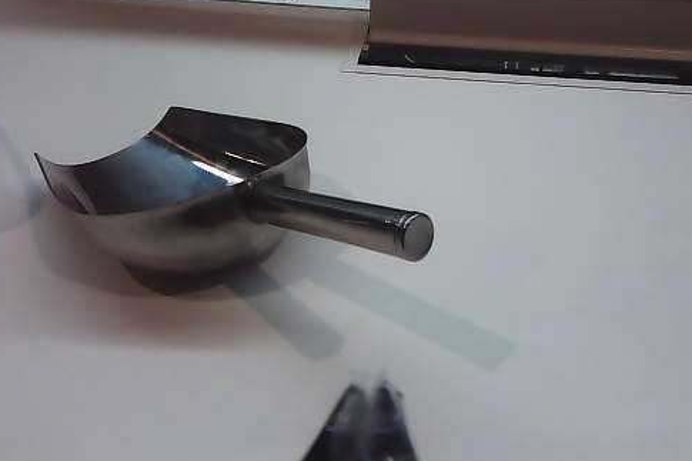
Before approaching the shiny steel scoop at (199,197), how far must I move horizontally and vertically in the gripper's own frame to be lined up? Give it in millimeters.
It's 95 millimeters left and 88 millimeters down.
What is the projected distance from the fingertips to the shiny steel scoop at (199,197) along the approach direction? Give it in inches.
Roughly 6.7 inches ahead of the tips.
